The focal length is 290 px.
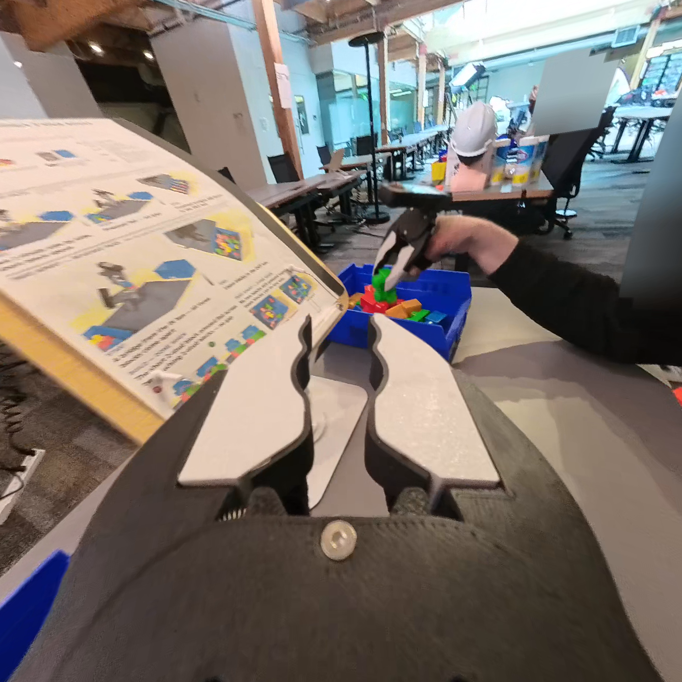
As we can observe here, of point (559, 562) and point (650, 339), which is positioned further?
point (650, 339)

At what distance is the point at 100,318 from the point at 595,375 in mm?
667

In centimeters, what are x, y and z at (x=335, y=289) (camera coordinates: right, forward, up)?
(-0.9, 44.9, 8.1)

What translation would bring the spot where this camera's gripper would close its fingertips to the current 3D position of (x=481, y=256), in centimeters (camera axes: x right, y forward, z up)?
(24.4, 35.2, 13.5)

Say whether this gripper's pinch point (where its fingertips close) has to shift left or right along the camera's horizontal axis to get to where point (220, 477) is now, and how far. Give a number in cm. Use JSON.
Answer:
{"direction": "left", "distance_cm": 2.6}

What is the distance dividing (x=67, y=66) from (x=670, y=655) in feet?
27.91

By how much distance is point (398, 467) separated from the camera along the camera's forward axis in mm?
67

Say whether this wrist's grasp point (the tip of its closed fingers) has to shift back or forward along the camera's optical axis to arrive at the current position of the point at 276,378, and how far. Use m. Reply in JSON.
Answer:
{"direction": "back", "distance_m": 0.053}

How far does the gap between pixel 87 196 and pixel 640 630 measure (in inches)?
26.12

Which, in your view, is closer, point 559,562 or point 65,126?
point 559,562

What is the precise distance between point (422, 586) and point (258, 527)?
28mm

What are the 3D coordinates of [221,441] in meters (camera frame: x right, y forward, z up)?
(-0.029, 0.070, -0.025)

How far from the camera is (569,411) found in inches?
16.69

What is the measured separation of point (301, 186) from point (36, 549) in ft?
9.95

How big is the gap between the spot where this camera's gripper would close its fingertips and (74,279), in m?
0.26

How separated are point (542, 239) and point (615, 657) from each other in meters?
3.69

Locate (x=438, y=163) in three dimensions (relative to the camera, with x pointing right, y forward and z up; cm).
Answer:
(65.8, 193.0, 119.4)

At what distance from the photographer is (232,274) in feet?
1.14

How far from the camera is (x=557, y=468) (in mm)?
361

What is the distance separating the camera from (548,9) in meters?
4.69

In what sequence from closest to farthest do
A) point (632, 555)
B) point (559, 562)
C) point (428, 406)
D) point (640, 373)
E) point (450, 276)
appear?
point (559, 562)
point (428, 406)
point (632, 555)
point (640, 373)
point (450, 276)

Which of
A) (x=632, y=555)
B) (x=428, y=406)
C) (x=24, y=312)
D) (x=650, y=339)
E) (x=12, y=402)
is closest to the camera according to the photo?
(x=428, y=406)

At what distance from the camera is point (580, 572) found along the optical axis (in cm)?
4.9

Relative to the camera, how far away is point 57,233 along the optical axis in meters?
0.26

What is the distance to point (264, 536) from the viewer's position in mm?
49

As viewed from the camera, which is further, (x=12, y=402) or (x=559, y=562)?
(x=12, y=402)

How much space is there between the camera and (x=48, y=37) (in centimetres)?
437.2
